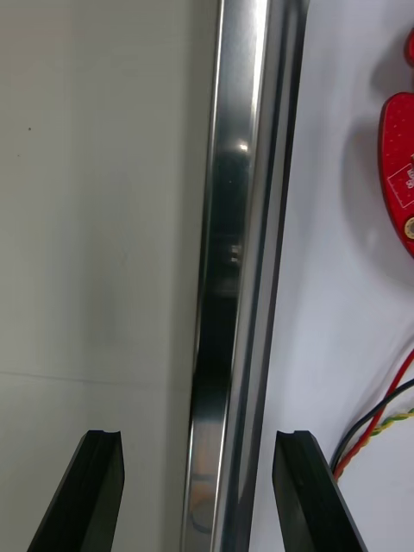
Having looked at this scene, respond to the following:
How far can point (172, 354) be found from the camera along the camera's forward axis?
128mm

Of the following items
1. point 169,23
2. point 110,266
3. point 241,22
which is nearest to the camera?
point 241,22

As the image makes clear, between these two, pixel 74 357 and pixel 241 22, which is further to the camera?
pixel 74 357

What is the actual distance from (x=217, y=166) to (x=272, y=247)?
37mm

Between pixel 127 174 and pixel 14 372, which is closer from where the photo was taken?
pixel 127 174

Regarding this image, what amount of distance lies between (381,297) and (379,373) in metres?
0.029

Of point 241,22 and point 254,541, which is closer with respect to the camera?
point 241,22

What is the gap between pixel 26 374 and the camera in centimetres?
13.6

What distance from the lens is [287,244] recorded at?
110 mm

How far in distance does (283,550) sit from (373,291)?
0.124 meters

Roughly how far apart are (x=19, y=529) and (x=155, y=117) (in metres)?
0.194

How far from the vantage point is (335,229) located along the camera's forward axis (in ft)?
0.353

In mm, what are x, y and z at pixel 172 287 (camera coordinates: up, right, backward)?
(-4, -9, -120)

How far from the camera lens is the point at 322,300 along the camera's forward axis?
115mm

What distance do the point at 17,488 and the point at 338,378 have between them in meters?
0.150

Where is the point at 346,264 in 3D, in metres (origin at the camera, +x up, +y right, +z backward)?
(0.004, 0.048, -0.111)

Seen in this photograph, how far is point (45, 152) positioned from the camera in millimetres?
111

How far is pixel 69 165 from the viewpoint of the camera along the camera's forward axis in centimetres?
11.1

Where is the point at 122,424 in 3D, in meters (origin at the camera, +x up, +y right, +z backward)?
(-0.061, -0.032, -0.139)

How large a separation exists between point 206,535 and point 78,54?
0.158 metres

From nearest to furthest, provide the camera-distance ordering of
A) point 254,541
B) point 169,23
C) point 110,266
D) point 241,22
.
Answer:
point 241,22 < point 169,23 < point 110,266 < point 254,541

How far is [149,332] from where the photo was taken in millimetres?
126

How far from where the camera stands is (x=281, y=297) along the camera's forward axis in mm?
115
